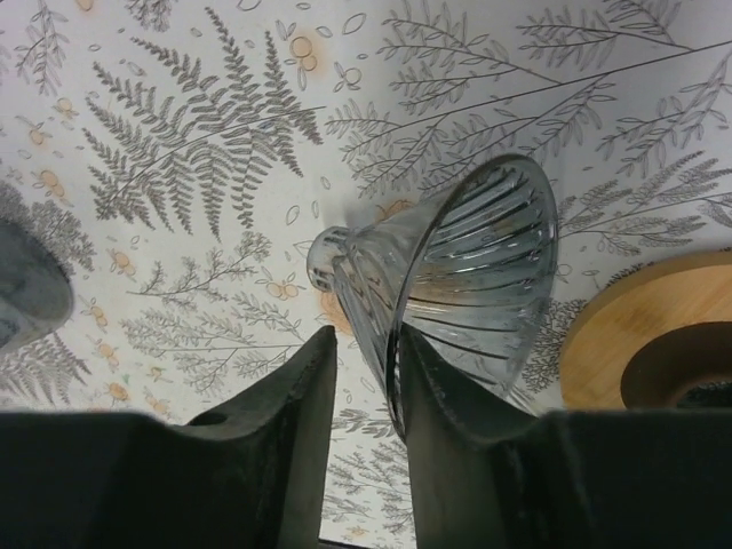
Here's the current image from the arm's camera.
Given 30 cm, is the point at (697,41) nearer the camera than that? Yes.
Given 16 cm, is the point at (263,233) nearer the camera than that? No.
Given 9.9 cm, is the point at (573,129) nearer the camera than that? No.
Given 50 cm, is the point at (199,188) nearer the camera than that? Yes.
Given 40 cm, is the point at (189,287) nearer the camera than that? Yes.
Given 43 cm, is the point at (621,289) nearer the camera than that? Yes.
